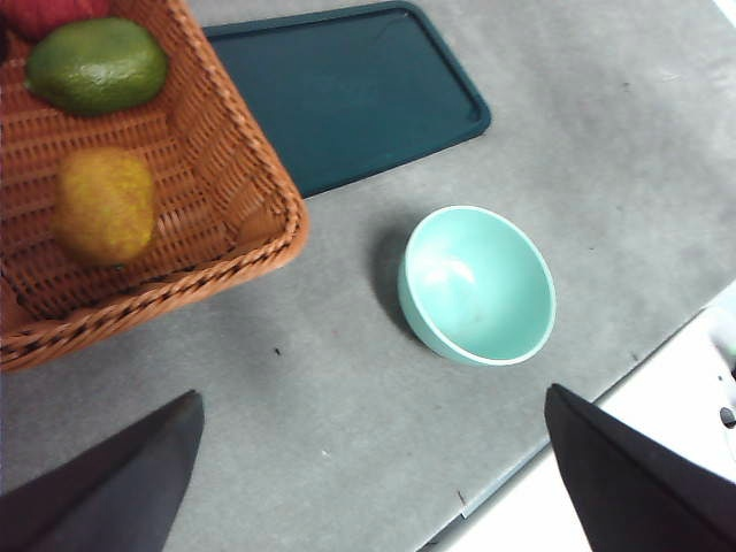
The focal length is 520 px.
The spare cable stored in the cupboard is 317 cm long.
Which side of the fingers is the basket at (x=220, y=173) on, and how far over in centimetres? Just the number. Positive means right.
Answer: -10.6
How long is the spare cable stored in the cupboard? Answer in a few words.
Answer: 317 cm
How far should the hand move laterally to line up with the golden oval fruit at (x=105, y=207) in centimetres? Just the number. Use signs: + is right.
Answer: -14.8
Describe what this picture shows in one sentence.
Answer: Seen from above between two dark gripper fingers, a grey surface holds a brown woven basket with fruit-like items in it, a dark teal rectangular tray or lid, and a mint-green bowl.
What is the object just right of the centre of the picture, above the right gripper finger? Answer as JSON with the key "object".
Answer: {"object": "mint-green bowl"}
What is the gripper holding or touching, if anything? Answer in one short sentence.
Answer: The gripper isn't holding or touching anything.
